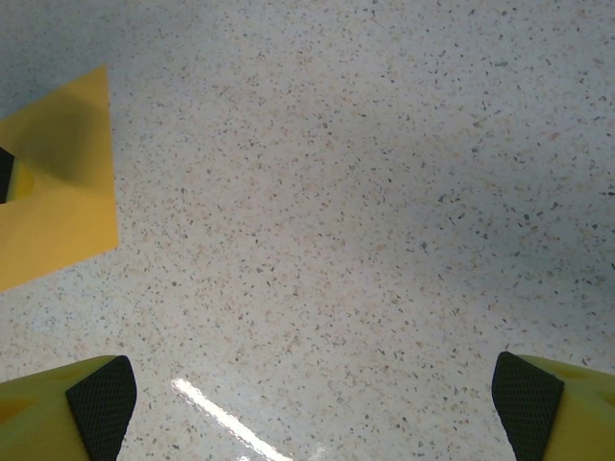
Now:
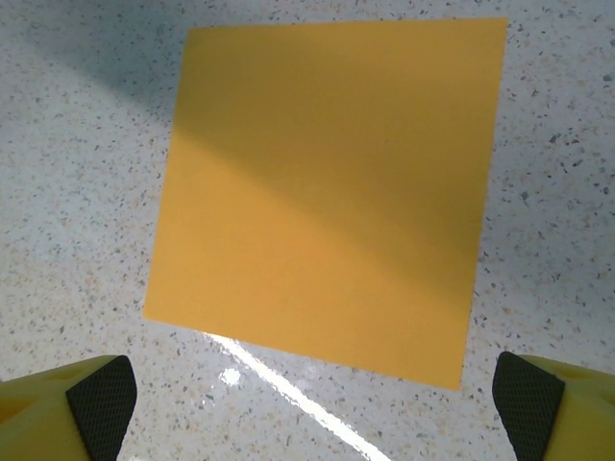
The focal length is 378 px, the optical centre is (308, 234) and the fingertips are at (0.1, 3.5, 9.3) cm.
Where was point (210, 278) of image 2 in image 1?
[178, 335]
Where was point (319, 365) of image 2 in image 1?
[268, 407]
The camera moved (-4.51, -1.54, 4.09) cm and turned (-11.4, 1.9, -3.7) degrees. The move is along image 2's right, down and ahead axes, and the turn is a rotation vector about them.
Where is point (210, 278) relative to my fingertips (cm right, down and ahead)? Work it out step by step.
Same point in image 1: (178, 335)
Lens distortion: small
Corrected for the turn = (178, 335) rotated by (11.4, -1.9, 3.7) degrees = (164, 250)
Parallax in x = 164 - 210 = -46 px
Pixels from centre = 164 - 308 = -144 px
Depth = (focal length × move right - pixels from centre × move ahead) / parallax = (378 × (-4.51) - (-144) × 4.09) / (-46) = (-1704.78 - (-588.96)) / (-46) = -1115.82 / (-46) = 24.3 cm
Right of the camera = (x - centre x) × depth / focal length = (210 - 308) × 24.3 / 378 = -6.3 cm
Down from the camera = (y - centre y) × depth / focal length = (278 - 234) × 24.3 / 378 = 2.8 cm
Offset = (right, down, depth) - fingertips = (-6.3, 2.8, 24.3) - (0.1, 3.5, 9.3) = (-6.4, -0.7, 15.0) cm
Is that point where the fingertips would close? no
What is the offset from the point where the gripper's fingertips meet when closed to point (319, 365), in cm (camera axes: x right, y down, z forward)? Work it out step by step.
Same point in image 1: (268, 407)
Lens distortion: small
Corrected for the turn = (268, 407) rotated by (11.4, -1.9, 3.7) degrees = (250, 320)
Parallax in x = 250 - 319 = -69 px
Pixels from centre = 250 - 308 = -58 px
Depth = (focal length × move right - pixels from centre × move ahead) / parallax = (378 × (-4.51) - (-58) × 4.09) / (-69) = (-1704.78 - (-237.22)) / (-69) = -1467.56 / (-69) = 21.3 cm
Right of the camera = (x - centre x) × depth / focal length = (319 - 308) × 21.3 / 378 = 0.6 cm
Down from the camera = (y - centre y) × depth / focal length = (365 - 234) × 21.3 / 378 = 7.4 cm
Offset = (right, down, depth) - fingertips = (0.6, 7.4, 21.3) - (0.1, 3.5, 9.3) = (0.5, 3.9, 12.0) cm
Is that point where the fingertips would close? no
